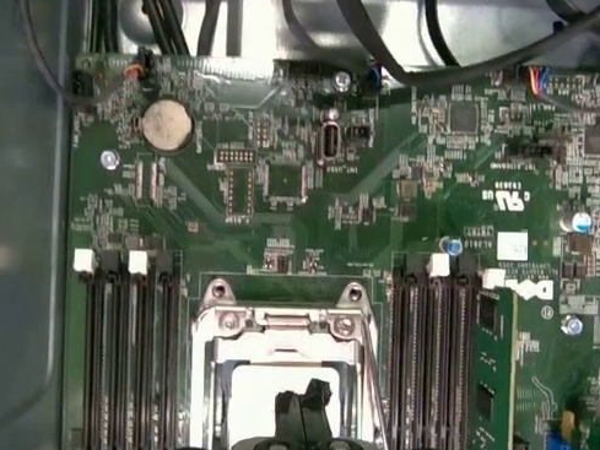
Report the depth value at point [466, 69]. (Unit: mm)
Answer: 199 mm
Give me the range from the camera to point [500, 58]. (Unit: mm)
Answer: 200 mm
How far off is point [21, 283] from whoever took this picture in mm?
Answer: 162 mm
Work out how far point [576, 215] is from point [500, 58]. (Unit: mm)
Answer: 71 mm
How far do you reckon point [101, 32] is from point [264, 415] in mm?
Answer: 179 mm
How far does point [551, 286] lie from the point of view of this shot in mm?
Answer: 212 mm
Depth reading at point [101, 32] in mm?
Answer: 209 mm
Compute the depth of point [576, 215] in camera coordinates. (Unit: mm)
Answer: 205 mm
